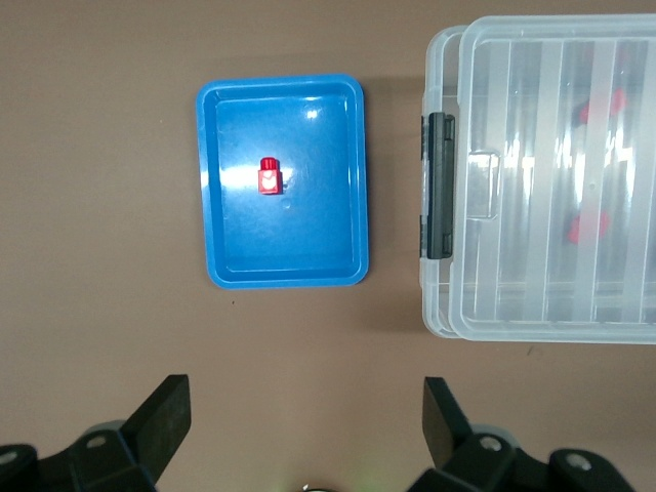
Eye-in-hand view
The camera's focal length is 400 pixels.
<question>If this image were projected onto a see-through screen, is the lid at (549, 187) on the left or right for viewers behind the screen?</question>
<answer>left</answer>
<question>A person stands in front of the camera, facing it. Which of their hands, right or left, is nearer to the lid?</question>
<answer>left</answer>
